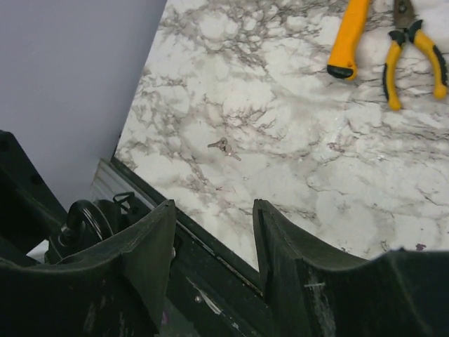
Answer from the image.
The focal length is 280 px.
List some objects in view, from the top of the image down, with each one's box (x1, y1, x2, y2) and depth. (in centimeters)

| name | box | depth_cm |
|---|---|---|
| yellow pliers | [382, 0, 448, 110] | 31.5 |
| orange utility knife | [327, 0, 370, 80] | 34.3 |
| small metal key | [208, 138, 228, 151] | 47.8 |
| small metal key | [222, 144, 241, 161] | 47.1 |

